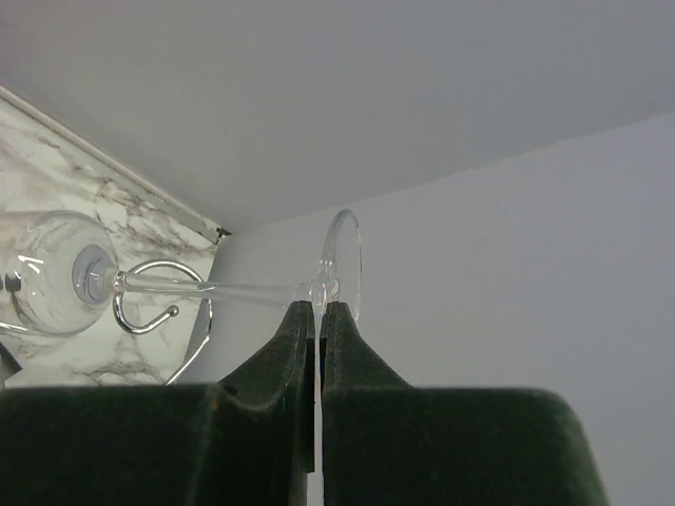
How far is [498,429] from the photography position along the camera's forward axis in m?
0.031

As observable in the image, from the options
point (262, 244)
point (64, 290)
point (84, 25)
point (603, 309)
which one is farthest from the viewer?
point (262, 244)

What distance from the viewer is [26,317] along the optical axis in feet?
0.558

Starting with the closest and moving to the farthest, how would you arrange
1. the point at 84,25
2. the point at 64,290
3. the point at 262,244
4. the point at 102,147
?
1. the point at 64,290
2. the point at 84,25
3. the point at 102,147
4. the point at 262,244

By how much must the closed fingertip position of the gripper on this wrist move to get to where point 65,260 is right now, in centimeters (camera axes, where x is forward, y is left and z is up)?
(3.0, 11.4, 1.7)

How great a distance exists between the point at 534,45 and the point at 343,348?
0.358 metres

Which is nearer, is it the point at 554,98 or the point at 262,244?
the point at 554,98

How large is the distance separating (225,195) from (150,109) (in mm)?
170

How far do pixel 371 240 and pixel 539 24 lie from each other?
28.8 cm

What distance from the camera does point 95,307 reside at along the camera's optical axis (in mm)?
191

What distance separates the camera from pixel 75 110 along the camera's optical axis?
1.596 feet

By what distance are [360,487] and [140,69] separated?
486 mm

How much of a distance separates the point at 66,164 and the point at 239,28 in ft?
0.967

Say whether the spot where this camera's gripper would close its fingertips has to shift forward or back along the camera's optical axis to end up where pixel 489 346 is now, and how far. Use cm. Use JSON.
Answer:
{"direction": "forward", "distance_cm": 23.9}

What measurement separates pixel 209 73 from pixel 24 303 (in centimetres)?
31.8

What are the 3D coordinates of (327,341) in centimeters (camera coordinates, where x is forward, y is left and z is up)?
(10.2, 0.3, -2.1)

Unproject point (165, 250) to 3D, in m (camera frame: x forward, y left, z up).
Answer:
(0.593, 0.252, 0.007)

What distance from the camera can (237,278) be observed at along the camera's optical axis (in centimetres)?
65.7

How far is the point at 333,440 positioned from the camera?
31mm

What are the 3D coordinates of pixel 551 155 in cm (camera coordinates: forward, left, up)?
(43.8, -22.5, 10.6)

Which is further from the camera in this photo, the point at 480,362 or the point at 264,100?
the point at 264,100

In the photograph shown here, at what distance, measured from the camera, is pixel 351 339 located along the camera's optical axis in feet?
0.339

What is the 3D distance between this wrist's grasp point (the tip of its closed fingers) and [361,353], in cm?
5.6

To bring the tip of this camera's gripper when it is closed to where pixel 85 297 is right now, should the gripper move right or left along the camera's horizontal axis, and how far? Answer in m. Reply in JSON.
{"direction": "left", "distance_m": 0.109}

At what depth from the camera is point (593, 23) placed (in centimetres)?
32.5

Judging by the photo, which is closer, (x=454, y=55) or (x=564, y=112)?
(x=454, y=55)

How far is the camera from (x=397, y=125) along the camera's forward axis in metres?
0.445
